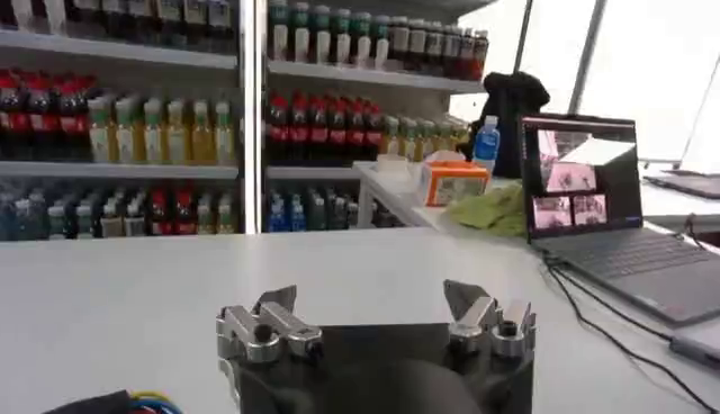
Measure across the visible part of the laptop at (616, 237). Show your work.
True size ≈ 41.2 cm
Edge pixels: (538, 113), (671, 323)
Size in pixels = √((671 - 538)² + (323 - 113)²) = 249 px
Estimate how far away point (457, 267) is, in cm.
57.5
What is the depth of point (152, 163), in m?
1.211
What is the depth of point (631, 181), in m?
0.800
